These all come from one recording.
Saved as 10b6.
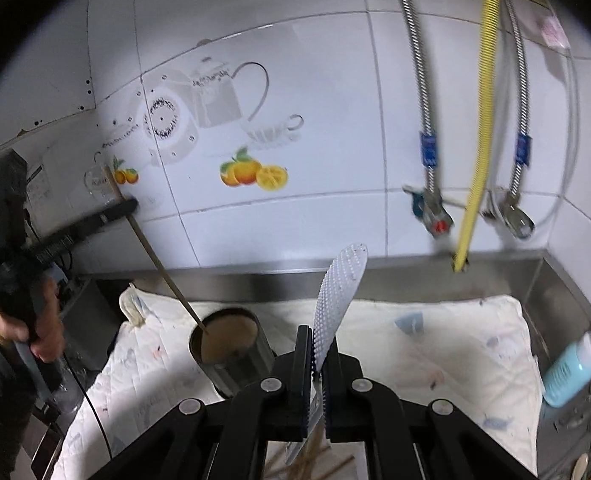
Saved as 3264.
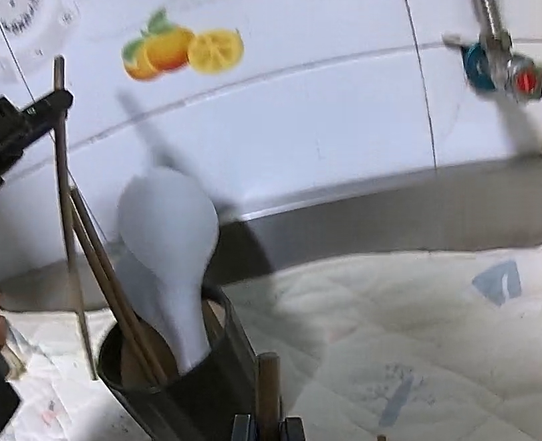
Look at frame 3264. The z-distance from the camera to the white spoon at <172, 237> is 288 mm.
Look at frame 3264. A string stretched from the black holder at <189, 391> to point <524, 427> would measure 237 mm.
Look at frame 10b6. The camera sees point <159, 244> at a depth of 460 mm.
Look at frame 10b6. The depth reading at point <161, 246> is 462 mm.
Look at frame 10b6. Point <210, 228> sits 424 mm from the camera.
